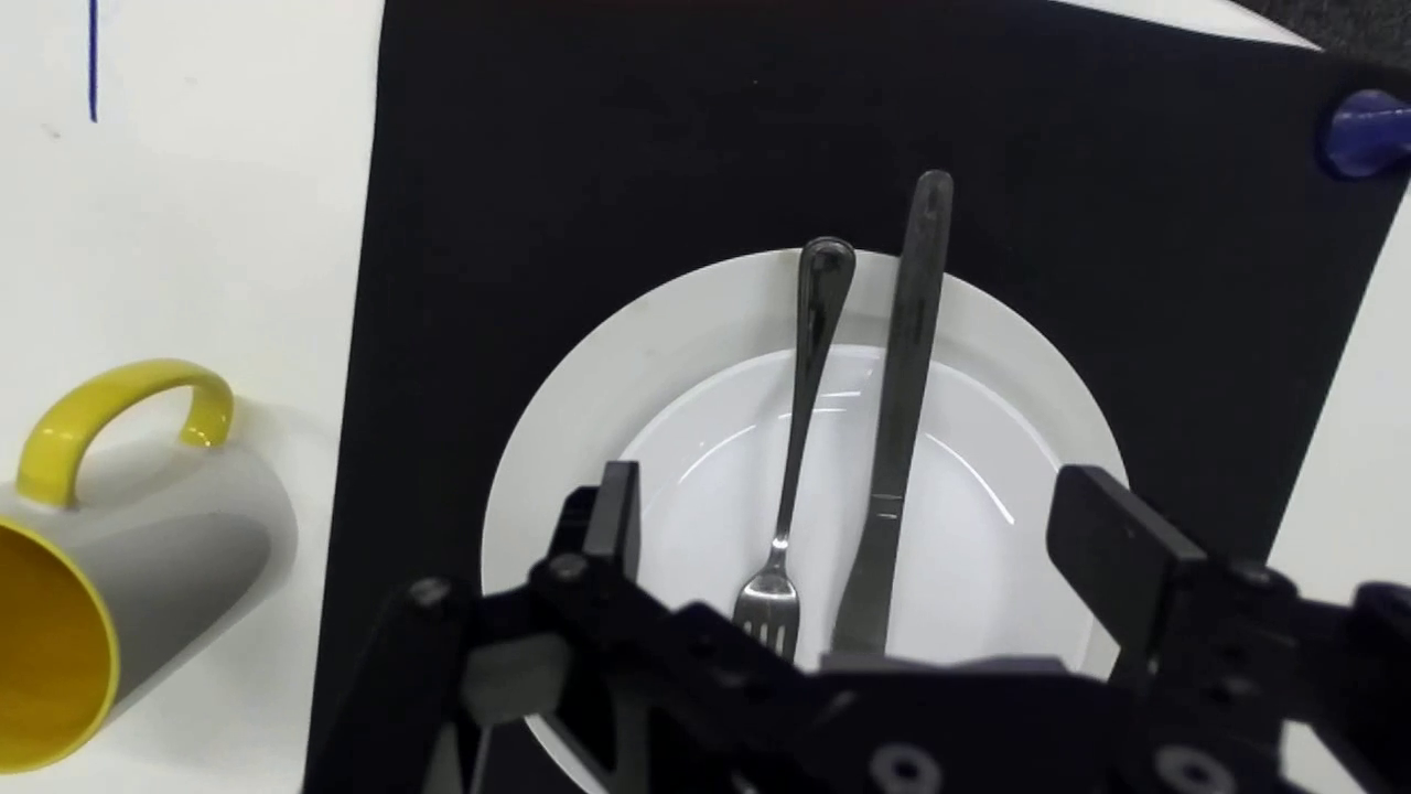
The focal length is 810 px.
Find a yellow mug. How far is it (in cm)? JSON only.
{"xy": [135, 569], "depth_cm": 24.3}
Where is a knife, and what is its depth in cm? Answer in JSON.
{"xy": [864, 610], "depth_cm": 30.3}
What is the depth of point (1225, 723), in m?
0.082
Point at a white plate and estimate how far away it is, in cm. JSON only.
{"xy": [712, 318], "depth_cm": 28.6}
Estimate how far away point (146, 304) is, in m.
0.312
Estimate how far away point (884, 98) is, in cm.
28.9
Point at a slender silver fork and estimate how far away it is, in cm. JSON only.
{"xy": [766, 604], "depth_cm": 31.1}
